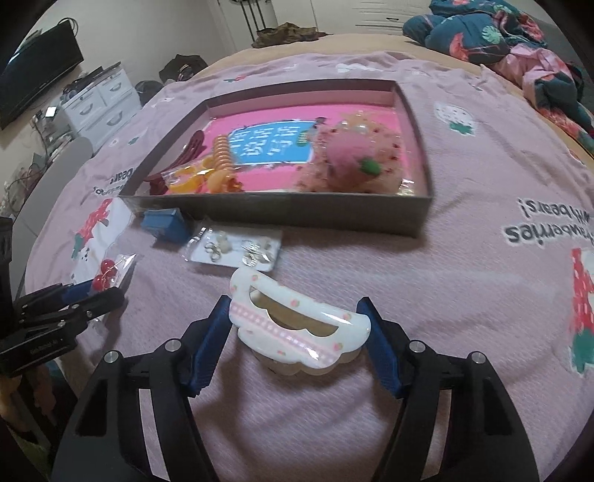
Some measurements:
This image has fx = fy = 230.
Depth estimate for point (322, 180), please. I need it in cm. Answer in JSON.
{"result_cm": 15.6}

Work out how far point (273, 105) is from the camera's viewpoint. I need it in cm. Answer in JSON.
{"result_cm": 30.0}

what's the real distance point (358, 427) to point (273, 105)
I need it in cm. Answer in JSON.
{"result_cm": 37.8}

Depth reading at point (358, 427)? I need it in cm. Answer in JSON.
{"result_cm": 8.4}

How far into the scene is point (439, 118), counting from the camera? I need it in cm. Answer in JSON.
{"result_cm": 20.7}

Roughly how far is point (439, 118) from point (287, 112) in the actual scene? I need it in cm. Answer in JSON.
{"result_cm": 20.5}

